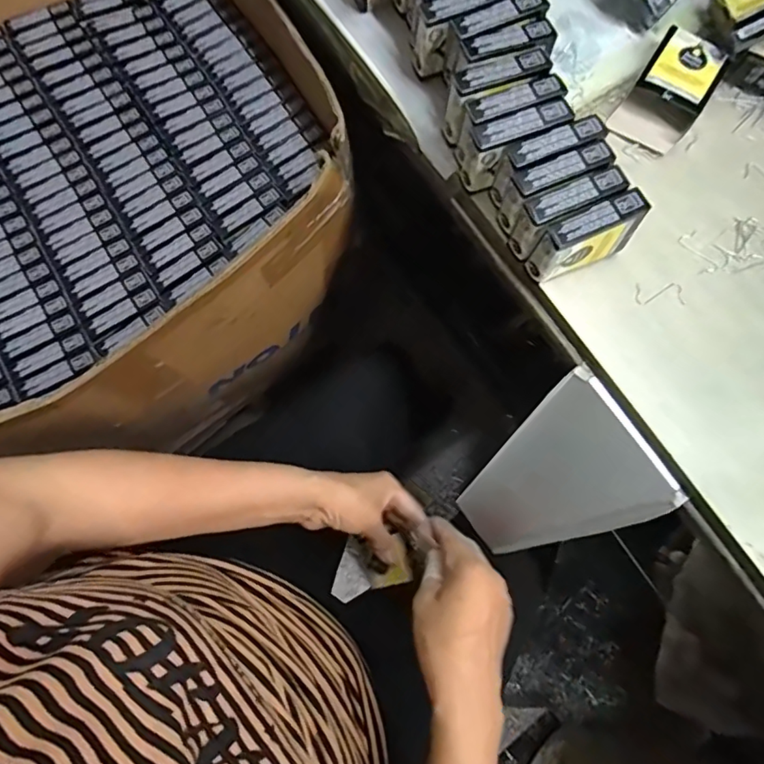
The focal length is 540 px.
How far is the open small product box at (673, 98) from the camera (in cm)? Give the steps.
Edges: (704, 40), (634, 143)
Real size ≈ 10.0 cm
Size in pixels = sqrt((704 - 634)^2 + (143 - 40)^2) = 125 px
Depth = focal length * real size / size in pixels = 540 * 10.0 / 125 = 43.2 cm
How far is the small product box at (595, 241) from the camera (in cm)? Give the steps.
Edges: (524, 265), (650, 206)
Real size ≈ 9.8 cm
Size in pixels = sqrt((650 - 524)^2 + (265 - 206)^2) = 139 px
Depth = focal length * real size / size in pixels = 540 * 9.8 / 139 = 38.1 cm
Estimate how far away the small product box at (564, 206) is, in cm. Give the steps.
Edges: (508, 245), (618, 167)
Real size ≈ 9.6 cm
Size in pixels = sqrt((618 - 508)^2 + (245 - 167)^2) = 135 px
Depth = focal length * real size / size in pixels = 540 * 9.6 / 135 = 38.4 cm
